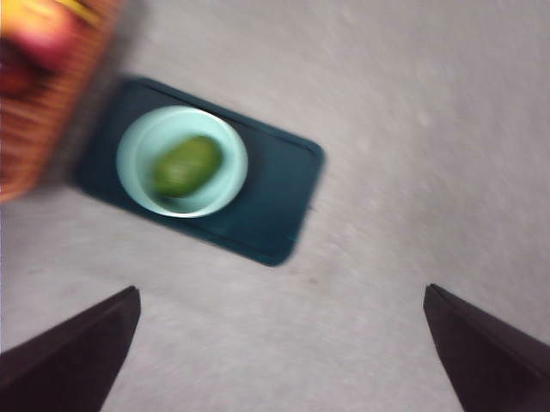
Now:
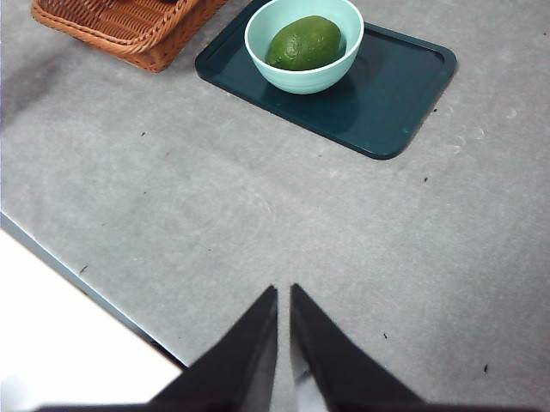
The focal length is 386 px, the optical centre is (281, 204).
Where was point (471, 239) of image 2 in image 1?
[352, 332]
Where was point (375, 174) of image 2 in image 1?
[272, 282]
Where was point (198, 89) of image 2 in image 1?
[83, 210]
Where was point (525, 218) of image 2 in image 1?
[388, 304]
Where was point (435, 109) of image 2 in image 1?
[313, 208]
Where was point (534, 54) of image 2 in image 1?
[387, 140]
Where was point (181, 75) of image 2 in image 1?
[58, 191]
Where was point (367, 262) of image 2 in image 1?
[275, 371]
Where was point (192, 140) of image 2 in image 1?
[88, 273]
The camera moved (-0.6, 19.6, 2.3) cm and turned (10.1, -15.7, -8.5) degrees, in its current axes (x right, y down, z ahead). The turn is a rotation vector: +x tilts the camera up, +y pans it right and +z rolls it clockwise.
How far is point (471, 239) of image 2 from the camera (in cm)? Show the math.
Same point in image 1: (352, 332)
Lens distortion: small
Corrected for the turn = (352, 332) rotated by (-10.1, 15.7, 8.5) degrees = (452, 450)
Parallax in y = 450 − 239 = 211 px
Pixels from centre = 450 − 204 = 246 px
Depth = (focal length × move down − pixels from centre × move ahead) / parallax = (386 × 19.6 − 246 × 2.3) / 211 = (7565.6 − 565.8) / 211 = 6999.8 / 211 = 33.2 cm
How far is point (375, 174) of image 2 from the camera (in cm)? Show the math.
Same point in image 1: (272, 282)
Lens distortion: small
Corrected for the turn = (272, 282) rotated by (-10.1, 15.7, 8.5) degrees = (364, 366)
Parallax in y = 366 − 174 = 192 px
Pixels from centre = 366 − 204 = 162 px
Depth = (focal length × move down − pixels from centre × move ahead) / parallax = (386 × 19.6 − 162 × 2.3) / 192 = (7565.6 − 372.6) / 192 = 7193 / 192 = 37.5 cm
